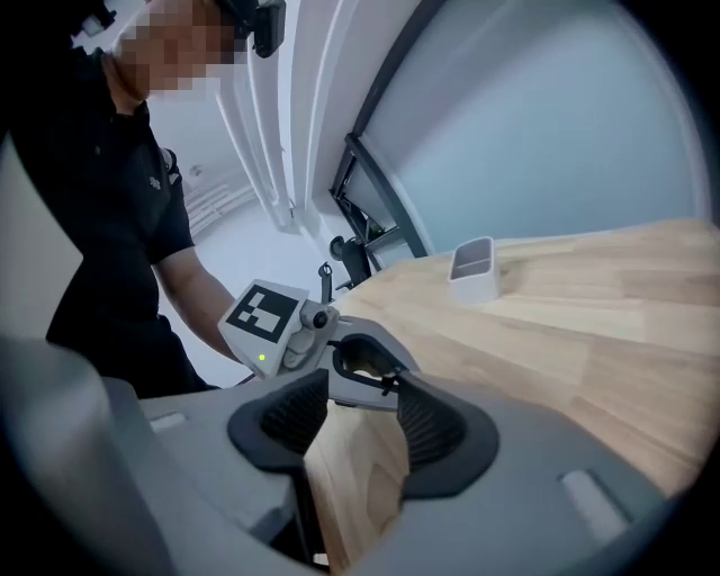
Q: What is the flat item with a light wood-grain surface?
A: A wooden table
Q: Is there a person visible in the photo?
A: Yes, there is.
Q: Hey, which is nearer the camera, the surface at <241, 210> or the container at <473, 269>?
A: The container at <473, 269>.
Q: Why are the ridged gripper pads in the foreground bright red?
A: The ridged gripper pads are black rather than bright red.
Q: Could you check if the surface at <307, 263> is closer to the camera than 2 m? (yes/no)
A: No.
